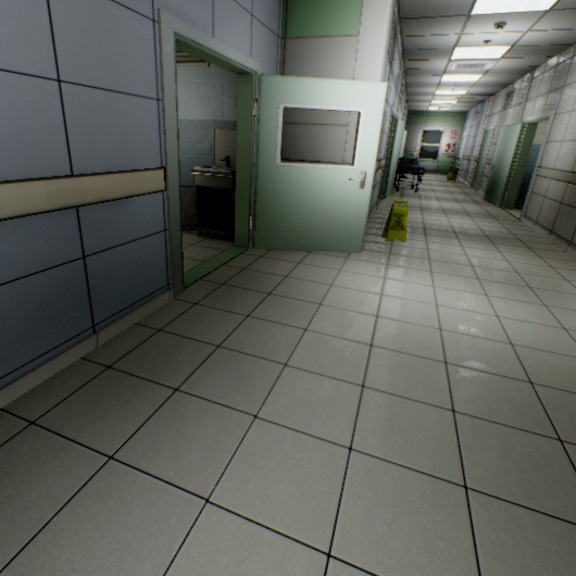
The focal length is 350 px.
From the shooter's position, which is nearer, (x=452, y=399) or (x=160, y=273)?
(x=452, y=399)

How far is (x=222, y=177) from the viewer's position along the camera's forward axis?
450 cm

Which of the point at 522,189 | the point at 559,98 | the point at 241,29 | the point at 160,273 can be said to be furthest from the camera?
the point at 522,189

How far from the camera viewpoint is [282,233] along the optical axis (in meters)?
4.47

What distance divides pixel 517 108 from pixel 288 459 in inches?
447

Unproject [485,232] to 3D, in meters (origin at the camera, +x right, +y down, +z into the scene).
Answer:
(3.58, -1.05, 6.54)

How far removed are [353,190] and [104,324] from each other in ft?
10.7

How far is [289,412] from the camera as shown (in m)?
1.94

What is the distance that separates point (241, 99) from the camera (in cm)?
388

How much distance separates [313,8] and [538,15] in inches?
141

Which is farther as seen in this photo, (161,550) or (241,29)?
(241,29)

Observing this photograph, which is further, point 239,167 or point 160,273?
point 239,167

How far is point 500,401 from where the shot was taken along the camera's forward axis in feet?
7.17

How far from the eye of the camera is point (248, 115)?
154 inches

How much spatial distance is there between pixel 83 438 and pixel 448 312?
295 cm

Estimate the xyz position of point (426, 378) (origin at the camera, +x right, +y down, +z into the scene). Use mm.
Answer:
(879, 572, 2325)

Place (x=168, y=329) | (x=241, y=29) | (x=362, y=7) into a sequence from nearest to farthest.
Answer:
(x=168, y=329)
(x=241, y=29)
(x=362, y=7)

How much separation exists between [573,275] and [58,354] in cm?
551

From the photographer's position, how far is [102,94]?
77.2 inches

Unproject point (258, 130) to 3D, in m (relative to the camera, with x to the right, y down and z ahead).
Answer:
(-0.36, -1.87, 3.99)

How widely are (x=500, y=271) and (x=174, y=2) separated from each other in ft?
14.6

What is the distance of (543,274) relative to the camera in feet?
14.7

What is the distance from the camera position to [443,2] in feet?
15.5
